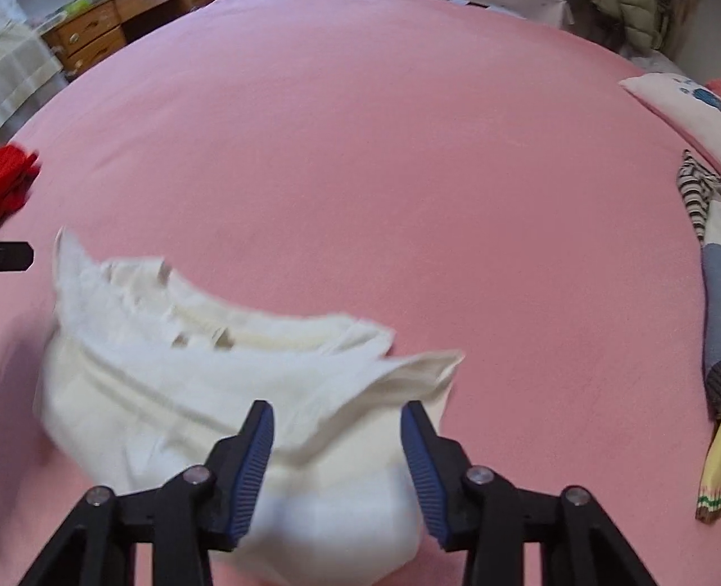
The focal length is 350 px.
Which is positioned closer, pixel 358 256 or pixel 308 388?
pixel 308 388

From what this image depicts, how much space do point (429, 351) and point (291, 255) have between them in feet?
0.397

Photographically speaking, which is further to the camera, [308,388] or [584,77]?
[584,77]

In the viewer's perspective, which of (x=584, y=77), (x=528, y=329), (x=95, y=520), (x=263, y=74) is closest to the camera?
(x=95, y=520)

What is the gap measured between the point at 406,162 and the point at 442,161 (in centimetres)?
3.8

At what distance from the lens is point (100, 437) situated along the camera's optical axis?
0.164 metres

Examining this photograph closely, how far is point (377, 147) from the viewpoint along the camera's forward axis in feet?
1.066

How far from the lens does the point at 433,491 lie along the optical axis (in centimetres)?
8.2

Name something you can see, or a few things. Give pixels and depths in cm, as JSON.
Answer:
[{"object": "pink bed", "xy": [336, 129], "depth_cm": 33.7}, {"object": "white shirt", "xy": [201, 382], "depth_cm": 18.6}]

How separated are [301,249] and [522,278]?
175mm

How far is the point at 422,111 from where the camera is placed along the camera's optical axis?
369 millimetres

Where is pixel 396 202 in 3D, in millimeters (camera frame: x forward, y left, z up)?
(289, -30, 76)

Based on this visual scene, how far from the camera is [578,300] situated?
25.6cm

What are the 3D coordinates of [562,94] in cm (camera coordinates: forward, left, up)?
(46.4, -35.4, 35.1)

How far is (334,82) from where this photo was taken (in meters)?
0.395

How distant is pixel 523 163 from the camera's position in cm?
33.6

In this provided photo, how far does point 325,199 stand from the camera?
28.5cm

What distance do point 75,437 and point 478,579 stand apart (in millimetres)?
245
